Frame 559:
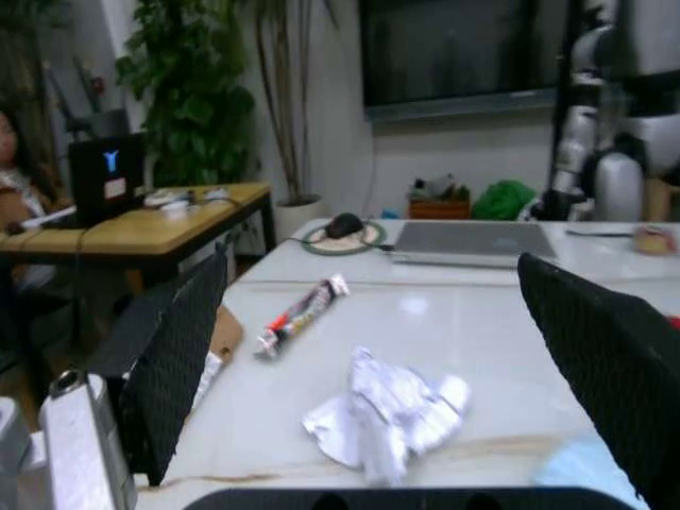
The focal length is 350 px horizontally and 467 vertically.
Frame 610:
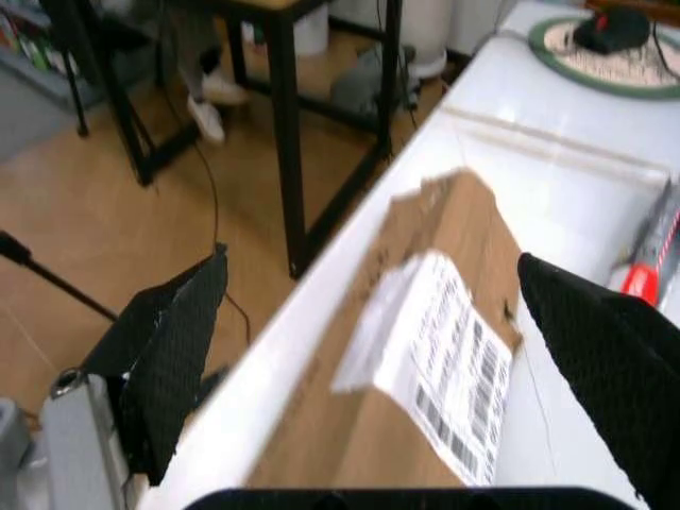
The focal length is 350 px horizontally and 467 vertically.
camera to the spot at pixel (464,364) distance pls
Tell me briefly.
Depth: 178 millimeters.
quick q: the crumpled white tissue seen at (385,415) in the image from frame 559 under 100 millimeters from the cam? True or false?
False.
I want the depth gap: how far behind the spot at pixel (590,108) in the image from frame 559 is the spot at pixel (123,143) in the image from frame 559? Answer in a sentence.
Depth difference is 642 millimeters.
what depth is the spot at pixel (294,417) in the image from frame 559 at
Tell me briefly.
Somewhere near 398 millimeters.
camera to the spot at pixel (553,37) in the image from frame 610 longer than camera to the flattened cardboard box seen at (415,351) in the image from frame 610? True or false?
True.
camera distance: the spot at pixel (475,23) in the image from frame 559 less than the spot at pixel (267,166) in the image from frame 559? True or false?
True.
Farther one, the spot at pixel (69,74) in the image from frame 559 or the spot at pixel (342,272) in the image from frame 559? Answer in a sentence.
The spot at pixel (69,74) in the image from frame 559 is the farther one.
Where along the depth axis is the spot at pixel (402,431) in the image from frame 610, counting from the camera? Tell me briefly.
143 millimeters, roughly.
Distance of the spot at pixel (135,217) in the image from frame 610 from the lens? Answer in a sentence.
The spot at pixel (135,217) in the image from frame 610 sits about 1483 millimeters away.
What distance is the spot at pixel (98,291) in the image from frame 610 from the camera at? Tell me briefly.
Close to 1262 millimeters.
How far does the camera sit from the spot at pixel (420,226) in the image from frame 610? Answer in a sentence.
It's roughly 227 millimeters from the lens.
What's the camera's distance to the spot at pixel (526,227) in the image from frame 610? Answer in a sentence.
It's about 282 millimeters away.
